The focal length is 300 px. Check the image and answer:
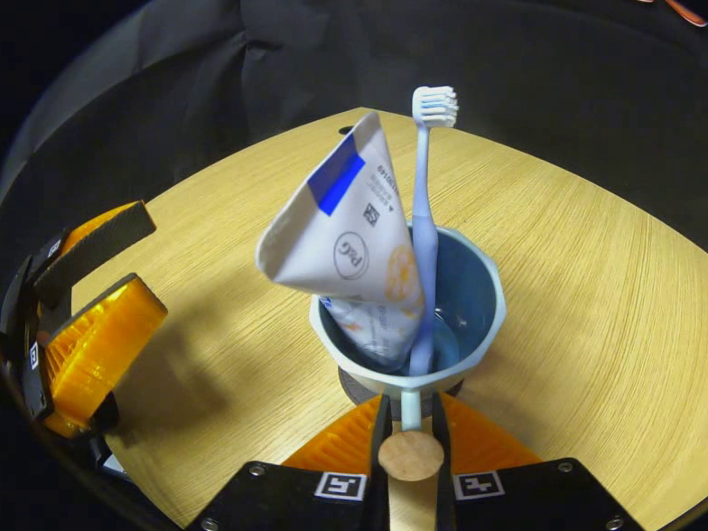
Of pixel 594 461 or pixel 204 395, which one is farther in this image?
pixel 204 395

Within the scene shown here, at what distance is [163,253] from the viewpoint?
1.196 ft

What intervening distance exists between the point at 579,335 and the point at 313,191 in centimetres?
23.9

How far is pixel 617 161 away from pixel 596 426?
48.8 cm

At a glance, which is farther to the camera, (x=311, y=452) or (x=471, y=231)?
(x=471, y=231)

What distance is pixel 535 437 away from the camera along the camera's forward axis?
13.8 centimetres

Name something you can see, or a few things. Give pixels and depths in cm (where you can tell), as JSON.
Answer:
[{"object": "light wooden desktop", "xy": [622, 302], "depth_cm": 18.8}, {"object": "upright blue toothbrush", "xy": [423, 211], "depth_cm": 12.9}, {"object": "white toothpaste tube", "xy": [340, 234]}, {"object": "pale blue cup", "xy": [498, 300]}, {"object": "dark round coaster", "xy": [351, 385]}]

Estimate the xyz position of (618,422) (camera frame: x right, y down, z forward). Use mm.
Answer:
(192, 138, 117)

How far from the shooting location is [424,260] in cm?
12.6

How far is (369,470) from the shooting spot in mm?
69

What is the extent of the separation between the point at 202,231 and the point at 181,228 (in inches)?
2.57

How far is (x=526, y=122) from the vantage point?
356 millimetres

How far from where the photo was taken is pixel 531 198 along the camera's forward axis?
31.1cm

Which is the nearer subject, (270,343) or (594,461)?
(594,461)

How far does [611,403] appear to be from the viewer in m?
0.131

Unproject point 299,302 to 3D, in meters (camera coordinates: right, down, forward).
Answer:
(-0.051, 0.038, 0.260)

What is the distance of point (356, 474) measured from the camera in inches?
2.56

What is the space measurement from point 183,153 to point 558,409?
89.4cm
